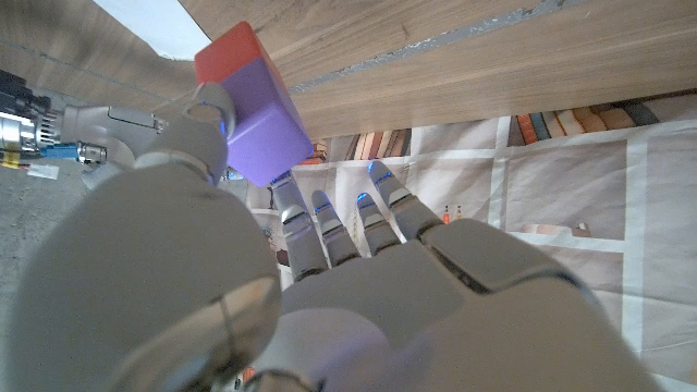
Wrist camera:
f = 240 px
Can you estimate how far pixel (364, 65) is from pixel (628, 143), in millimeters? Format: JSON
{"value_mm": 391}

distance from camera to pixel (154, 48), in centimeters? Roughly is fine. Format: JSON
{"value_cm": 35}

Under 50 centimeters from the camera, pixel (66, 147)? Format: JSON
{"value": true}

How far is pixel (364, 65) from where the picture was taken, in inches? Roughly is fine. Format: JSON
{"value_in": 13}

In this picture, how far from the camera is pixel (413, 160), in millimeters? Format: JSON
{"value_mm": 567}

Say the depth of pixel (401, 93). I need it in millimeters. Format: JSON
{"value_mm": 408}

